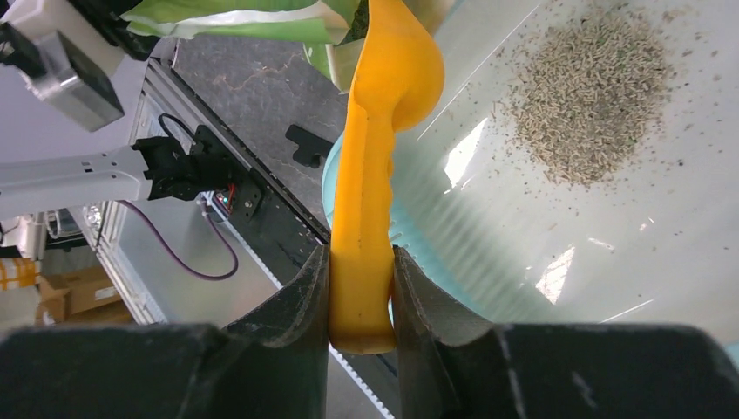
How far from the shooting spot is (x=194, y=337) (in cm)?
3.4

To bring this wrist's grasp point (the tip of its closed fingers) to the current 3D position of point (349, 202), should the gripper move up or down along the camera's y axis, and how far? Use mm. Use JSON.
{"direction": "up", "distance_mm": 21}

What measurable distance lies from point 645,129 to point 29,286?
5.018m

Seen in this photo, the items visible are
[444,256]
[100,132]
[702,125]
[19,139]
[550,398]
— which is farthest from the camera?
[100,132]

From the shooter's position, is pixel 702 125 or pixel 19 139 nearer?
pixel 702 125

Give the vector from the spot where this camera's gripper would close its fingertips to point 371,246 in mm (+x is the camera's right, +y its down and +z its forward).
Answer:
(3, -5, -20)

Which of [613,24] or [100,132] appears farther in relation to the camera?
[100,132]

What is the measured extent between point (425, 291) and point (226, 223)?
63.6 centimetres

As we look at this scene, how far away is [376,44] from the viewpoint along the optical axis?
16.3cm

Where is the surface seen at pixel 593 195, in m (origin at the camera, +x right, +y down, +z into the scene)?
(0.211, -0.014, 0.350)

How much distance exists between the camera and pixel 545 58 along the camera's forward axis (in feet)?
1.169

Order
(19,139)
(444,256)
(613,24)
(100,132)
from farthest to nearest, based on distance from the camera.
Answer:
(100,132) > (19,139) > (444,256) > (613,24)

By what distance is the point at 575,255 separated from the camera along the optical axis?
36.5 cm

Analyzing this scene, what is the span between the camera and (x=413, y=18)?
0.175 m

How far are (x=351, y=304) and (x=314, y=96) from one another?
0.454 metres

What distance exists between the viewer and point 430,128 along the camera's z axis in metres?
0.431

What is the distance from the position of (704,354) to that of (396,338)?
84mm

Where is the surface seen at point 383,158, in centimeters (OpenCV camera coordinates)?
(0.6, -2.0, 14.6)

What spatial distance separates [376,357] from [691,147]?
42.0cm

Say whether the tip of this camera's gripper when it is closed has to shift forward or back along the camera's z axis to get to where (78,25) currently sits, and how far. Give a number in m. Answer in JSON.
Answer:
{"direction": "forward", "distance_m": 0.067}

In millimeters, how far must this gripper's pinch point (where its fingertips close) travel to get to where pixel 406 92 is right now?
73

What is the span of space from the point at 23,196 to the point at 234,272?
0.322 metres

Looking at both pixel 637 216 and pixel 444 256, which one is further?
pixel 444 256

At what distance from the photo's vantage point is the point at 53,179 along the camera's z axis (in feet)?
1.434

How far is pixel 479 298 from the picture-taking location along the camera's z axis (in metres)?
0.426

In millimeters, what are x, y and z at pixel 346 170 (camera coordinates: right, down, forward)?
(-8, -15, 143)

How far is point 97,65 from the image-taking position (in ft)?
0.760
